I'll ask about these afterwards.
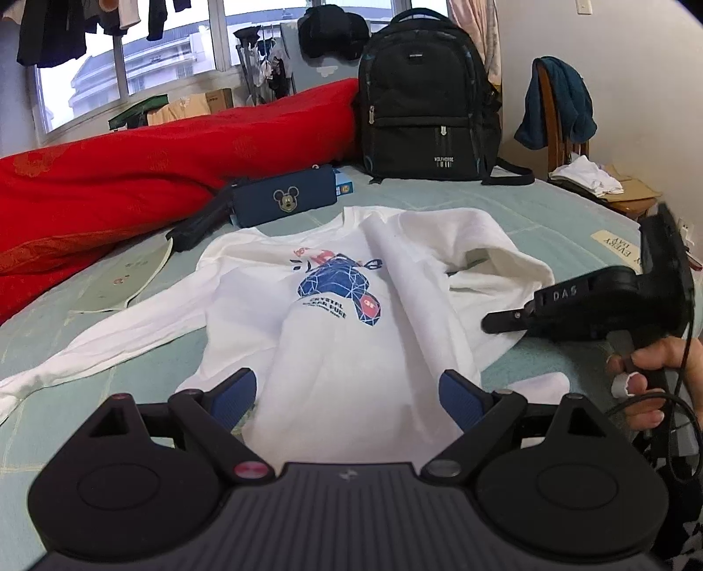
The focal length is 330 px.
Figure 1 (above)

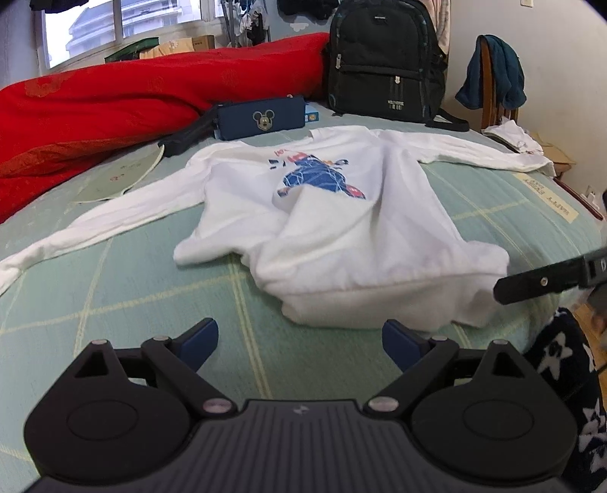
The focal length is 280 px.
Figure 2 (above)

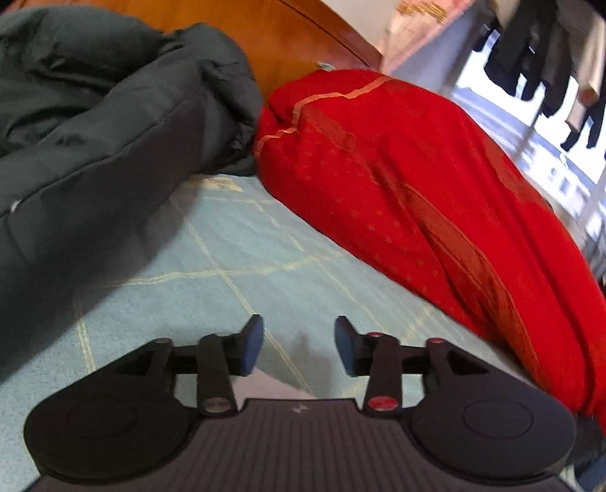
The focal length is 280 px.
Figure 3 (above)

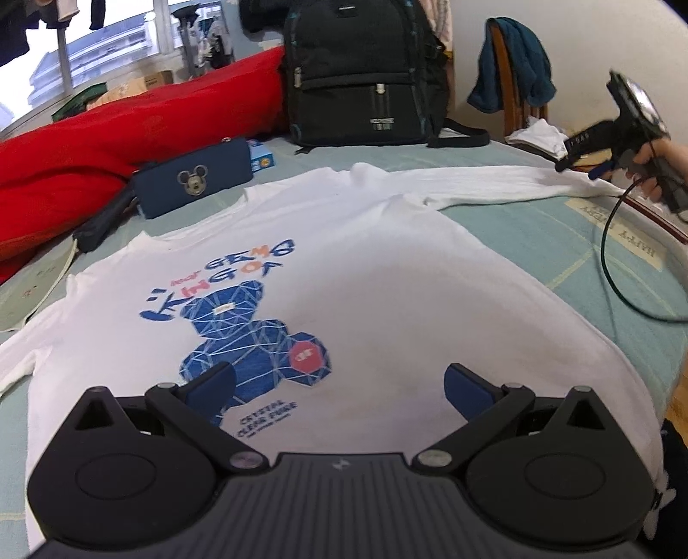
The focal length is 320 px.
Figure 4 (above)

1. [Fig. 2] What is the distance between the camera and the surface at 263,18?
126 cm
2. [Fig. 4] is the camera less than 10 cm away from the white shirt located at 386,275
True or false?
false
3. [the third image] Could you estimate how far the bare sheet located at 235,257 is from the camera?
31 cm
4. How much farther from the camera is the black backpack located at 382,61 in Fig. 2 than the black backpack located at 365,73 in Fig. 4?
8 cm
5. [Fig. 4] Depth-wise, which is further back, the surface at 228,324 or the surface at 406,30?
the surface at 406,30
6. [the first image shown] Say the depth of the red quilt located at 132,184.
58 cm
